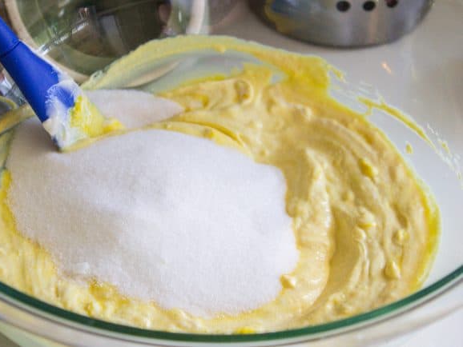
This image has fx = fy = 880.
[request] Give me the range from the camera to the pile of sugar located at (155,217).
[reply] 13.8 in.
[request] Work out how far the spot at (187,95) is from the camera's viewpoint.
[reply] 16.9 in.
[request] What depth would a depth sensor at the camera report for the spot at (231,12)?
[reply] 16.9 in.
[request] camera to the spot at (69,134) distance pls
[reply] 15.1 in.
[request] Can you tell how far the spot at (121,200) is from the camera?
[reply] 14.0 in.
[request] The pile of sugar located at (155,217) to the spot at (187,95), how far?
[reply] 3.8 in.
